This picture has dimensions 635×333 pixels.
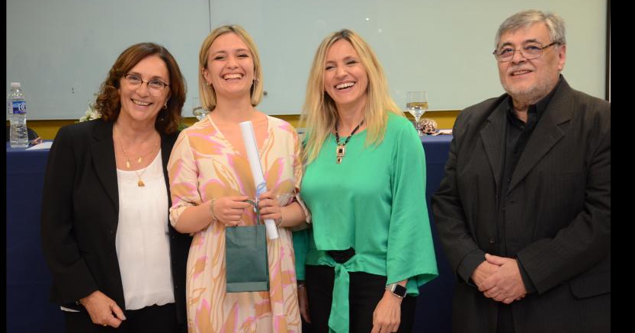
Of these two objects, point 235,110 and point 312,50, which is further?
point 312,50

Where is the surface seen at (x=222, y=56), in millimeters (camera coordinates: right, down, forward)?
(-345, -398, 1998)

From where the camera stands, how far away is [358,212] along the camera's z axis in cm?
186

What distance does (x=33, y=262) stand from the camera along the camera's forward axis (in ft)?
8.37

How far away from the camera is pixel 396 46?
5275 millimetres

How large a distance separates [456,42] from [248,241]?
4.01 meters

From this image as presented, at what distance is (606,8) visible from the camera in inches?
204

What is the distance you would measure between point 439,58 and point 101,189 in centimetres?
402

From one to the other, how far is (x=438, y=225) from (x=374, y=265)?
10.7 inches

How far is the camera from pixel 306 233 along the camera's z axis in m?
2.09

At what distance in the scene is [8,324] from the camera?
8.59ft

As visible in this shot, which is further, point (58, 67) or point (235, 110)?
point (58, 67)

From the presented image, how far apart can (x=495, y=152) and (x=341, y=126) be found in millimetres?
563

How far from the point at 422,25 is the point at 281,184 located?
3725 millimetres

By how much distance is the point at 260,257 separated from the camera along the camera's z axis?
183cm

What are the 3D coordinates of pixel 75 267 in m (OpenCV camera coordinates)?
(-0.84, 0.35, 1.91)

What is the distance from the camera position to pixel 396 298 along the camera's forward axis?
1824 mm

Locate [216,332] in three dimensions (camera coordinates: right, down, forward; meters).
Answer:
(-0.35, 0.58, 1.91)

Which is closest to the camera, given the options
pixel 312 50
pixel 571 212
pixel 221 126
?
pixel 571 212

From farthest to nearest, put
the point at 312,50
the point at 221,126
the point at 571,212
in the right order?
the point at 312,50
the point at 221,126
the point at 571,212

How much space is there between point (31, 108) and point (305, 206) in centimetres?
455

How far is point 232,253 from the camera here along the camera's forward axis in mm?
1829

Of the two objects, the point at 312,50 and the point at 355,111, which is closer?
the point at 355,111
